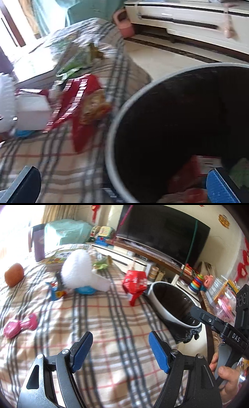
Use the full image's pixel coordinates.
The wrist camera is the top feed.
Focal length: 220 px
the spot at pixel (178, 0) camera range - 126 centimeters
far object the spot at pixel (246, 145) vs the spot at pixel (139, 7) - the spot at pixel (139, 7)
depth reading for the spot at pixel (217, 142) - 28 centimeters
